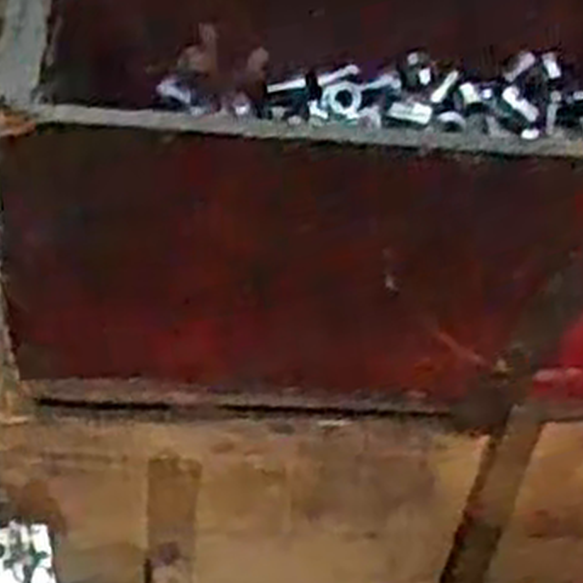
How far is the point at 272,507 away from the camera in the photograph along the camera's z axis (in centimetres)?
66.4

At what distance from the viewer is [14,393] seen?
0.59 m

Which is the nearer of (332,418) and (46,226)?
(46,226)

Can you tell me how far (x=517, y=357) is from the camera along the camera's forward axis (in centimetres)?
59.0

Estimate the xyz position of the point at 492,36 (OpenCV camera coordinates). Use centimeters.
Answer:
(11.6, -14.7, 75.3)

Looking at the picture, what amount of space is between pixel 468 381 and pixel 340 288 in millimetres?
84

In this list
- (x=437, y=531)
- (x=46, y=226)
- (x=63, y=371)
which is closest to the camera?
(x=46, y=226)

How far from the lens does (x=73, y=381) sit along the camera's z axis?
1.941 ft

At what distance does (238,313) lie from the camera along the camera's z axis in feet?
1.90

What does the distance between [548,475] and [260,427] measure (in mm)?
157

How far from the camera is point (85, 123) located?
50.5cm

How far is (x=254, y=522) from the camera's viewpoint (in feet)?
2.20

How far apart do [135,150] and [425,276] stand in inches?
5.59

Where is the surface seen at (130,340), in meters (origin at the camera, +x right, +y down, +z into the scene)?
(-0.075, 0.023, 0.578)

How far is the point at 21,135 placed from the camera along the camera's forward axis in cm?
50.2

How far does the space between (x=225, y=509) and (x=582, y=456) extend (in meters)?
0.19

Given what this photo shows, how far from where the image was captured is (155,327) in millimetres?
576

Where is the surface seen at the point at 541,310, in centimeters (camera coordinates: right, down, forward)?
(11.4, 0.9, 57.6)

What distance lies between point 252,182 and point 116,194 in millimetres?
57

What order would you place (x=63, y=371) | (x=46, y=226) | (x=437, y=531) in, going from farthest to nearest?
(x=437, y=531)
(x=63, y=371)
(x=46, y=226)

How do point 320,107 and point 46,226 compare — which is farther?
point 320,107

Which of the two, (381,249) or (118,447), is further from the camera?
(118,447)

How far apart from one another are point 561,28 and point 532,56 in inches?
0.89
